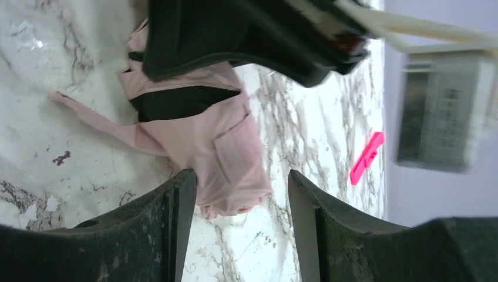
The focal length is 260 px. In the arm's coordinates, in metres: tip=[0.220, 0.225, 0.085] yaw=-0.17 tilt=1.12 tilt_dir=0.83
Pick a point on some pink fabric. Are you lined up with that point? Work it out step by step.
Pink fabric: pixel (209, 141)
Where the gripper would land if lowered straight down: (229, 173)
Gap right in the picture ≈ -0.013 m
Gap up in the picture ≈ 0.020 m
Picture right, in the arm's axes = (cos(yaw), sin(yaw)) = (cos(-0.17), sin(-0.17)) = (0.986, -0.169)
Picture up, in the arm's axes = (-sin(yaw), cos(yaw)) = (0.169, 0.986)
Move = gap right · picture right + gap up · picture up = -0.013 · (0.986, -0.169) + 0.020 · (0.169, 0.986) = (-0.009, 0.022) m
New position = tip + move = (0.220, 0.225) + (-0.009, 0.022) = (0.211, 0.247) m
Length of the move = √((-0.009)² + 0.022²) = 0.024 m
Lined up (within 0.02 m)? 0.024 ≥ 0.02, so no
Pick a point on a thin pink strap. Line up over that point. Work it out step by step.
Thin pink strap: pixel (130, 133)
Where the gripper would land if lowered straight down: (229, 173)
Gap right in the picture ≈ -0.036 m
Gap up in the picture ≈ 0.025 m
Picture right, in the arm's axes = (cos(yaw), sin(yaw)) = (cos(-0.17), sin(-0.17)) = (0.986, -0.169)
Picture up, in the arm's axes = (-sin(yaw), cos(yaw)) = (0.169, 0.986)
Move = gap right · picture right + gap up · picture up = -0.036 · (0.986, -0.169) + 0.025 · (0.169, 0.986) = (-0.031, 0.031) m
New position = tip + move = (0.220, 0.225) + (-0.031, 0.031) = (0.189, 0.256) m
Length of the move = √((-0.031)² + 0.031²) = 0.044 m
Lined up before moving (within 0.02 m)? 0.044 ≥ 0.02, so no
